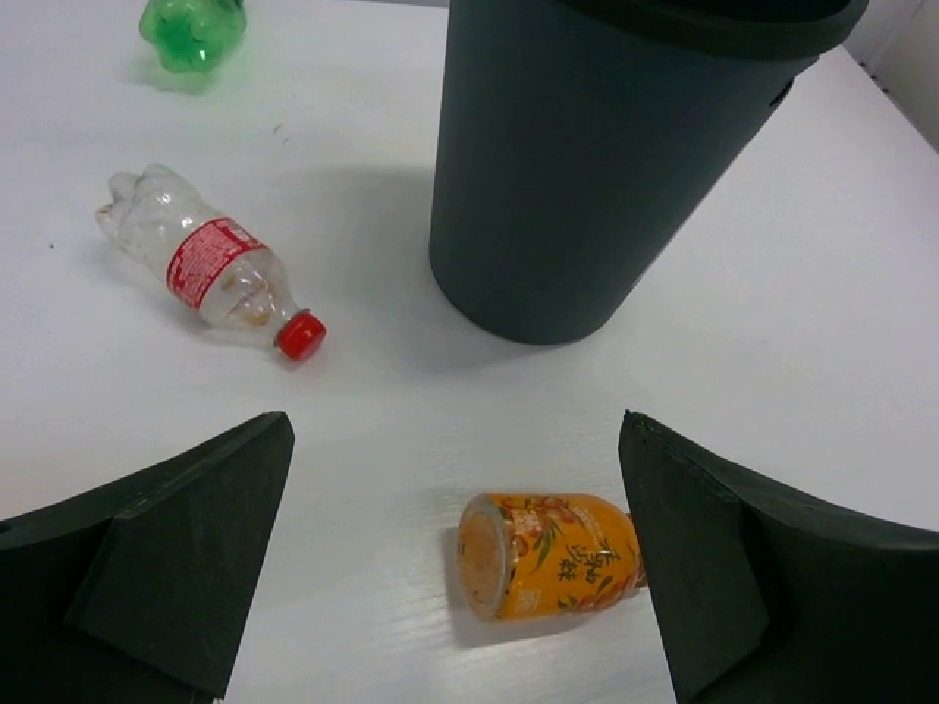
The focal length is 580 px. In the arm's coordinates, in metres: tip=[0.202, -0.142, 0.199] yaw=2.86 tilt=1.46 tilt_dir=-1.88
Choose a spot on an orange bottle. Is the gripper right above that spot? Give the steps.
Orange bottle: pixel (539, 556)
Going straight down, the gripper lands at: (390, 587)
Gap right in the image ~ 0.065 m
Gap up in the image ~ 0.003 m
Image right, in the arm's axes = (cos(yaw), sin(yaw)) = (cos(2.86), sin(2.86)) = (-0.961, 0.278)
Image up, in the arm's axes = (-sin(yaw), cos(yaw)) = (-0.278, -0.961)
Move = gap right * image right + gap up * image up = 0.065 * (-0.961, 0.278) + 0.003 * (-0.278, -0.961) = (-0.063, 0.015) m
Target = tip + move = (0.202, -0.142) + (-0.063, 0.015) = (0.139, -0.127) m
Length of the move = sqrt((-0.063)**2 + 0.015**2) = 0.065 m
Lined up (within 0.02 m)? 0.065 >= 0.02, so no
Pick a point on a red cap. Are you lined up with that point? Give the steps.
Red cap: pixel (301, 336)
Going straight down, the gripper lands at: (390, 587)
Gap right in the image ~ -0.067 m
Gap up in the image ~ 0.140 m
Image right, in the arm's axes = (cos(yaw), sin(yaw)) = (cos(2.86), sin(2.86)) = (-0.961, 0.278)
Image up, in the arm's axes = (-sin(yaw), cos(yaw)) = (-0.278, -0.961)
Move = gap right * image right + gap up * image up = -0.067 * (-0.961, 0.278) + 0.140 * (-0.278, -0.961) = (0.025, -0.153) m
Target = tip + move = (0.202, -0.142) + (0.025, -0.153) = (0.227, -0.295) m
Length of the move = sqrt(0.025**2 + (-0.153)**2) = 0.155 m
Lined up (within 0.02 m)? 0.155 >= 0.02, so no
